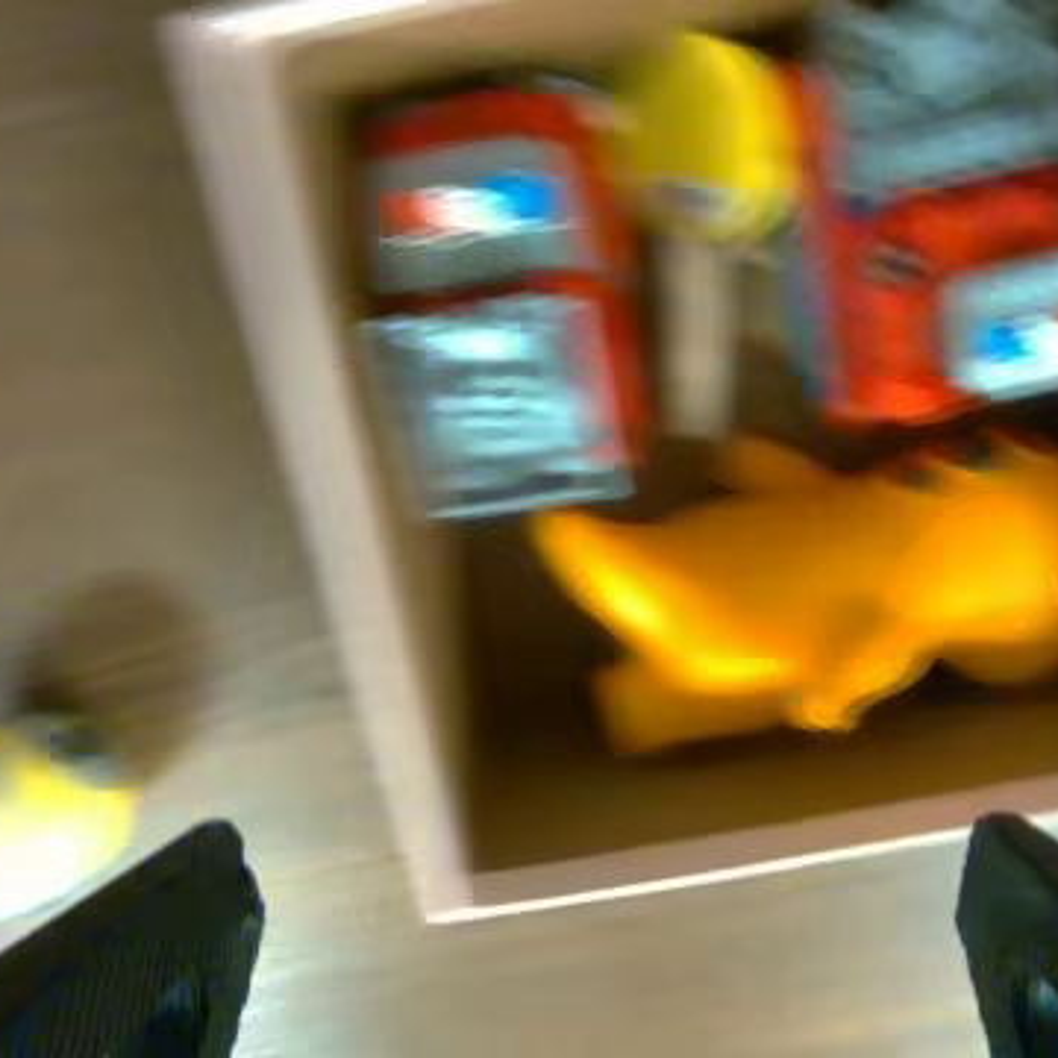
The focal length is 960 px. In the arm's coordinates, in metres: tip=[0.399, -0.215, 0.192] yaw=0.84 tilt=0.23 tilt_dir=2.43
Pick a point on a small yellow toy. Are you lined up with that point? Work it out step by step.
Small yellow toy: pixel (786, 601)
Spot straight below the gripper: (614, 529)
Offset right in the picture ≈ 0.042 m
Offset up in the picture ≈ -0.016 m
Picture right, in the arm's axes = (cos(yaw), sin(yaw)) = (cos(0.84), sin(0.84)) = (0.667, 0.745)
Picture up, in the arm's axes = (-sin(yaw), cos(yaw)) = (-0.745, 0.667)
Move = offset right × picture right + offset up × picture up = 0.042 × (0.667, 0.745) + (-0.016) × (-0.745, 0.667) = (0.040, 0.021) m
New position = tip + move = (0.399, -0.215) + (0.040, 0.021) = (0.439, -0.194) m
Distance to move = √(0.040² + 0.021²) = 0.045 m
Lined up (within 0.02 m)? 0.045 ≥ 0.02, so no
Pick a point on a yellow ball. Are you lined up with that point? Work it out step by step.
Yellow ball: pixel (10, 821)
Spot straight below the gripper: (614, 529)
Offset right in the picture ≈ -0.168 m
Offset up in the picture ≈ -0.088 m
Picture right, in the arm's axes = (cos(yaw), sin(yaw)) = (cos(0.84), sin(0.84)) = (0.667, 0.745)
Picture up, in the arm's axes = (-sin(yaw), cos(yaw)) = (-0.745, 0.667)
Move = offset right × picture right + offset up × picture up = -0.168 × (0.667, 0.745) + (-0.088) × (-0.745, 0.667) = (-0.046, -0.184) m
New position = tip + move = (0.399, -0.215) + (-0.046, -0.184) = (0.353, -0.399) m
Distance to move = √((-0.046)² + (-0.184)²) = 0.190 m
Lined up (within 0.02 m)? 0.190 ≥ 0.02, so no
